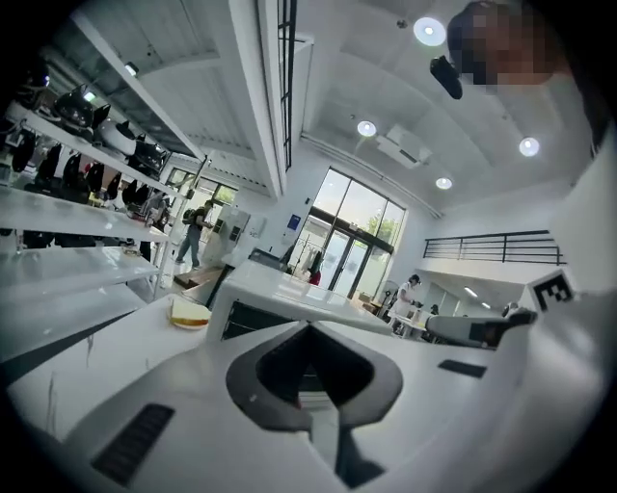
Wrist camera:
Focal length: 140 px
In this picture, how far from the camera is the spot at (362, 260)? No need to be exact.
roughly 16 ft
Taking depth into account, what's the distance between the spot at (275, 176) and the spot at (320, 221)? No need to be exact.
roughly 7 ft
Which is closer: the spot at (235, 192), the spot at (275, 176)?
the spot at (275, 176)
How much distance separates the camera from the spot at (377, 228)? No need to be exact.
roughly 16 ft
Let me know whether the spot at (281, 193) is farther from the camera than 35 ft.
no
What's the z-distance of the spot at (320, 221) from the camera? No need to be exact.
roughly 15 ft
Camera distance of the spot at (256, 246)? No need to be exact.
roughly 14 ft
